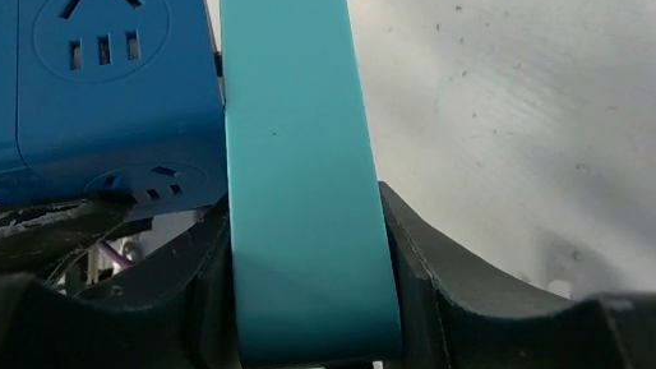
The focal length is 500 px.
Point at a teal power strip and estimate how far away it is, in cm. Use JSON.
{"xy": [315, 291], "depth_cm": 9.4}
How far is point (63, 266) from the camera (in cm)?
13.5
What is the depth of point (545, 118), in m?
0.200
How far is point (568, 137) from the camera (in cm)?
19.3
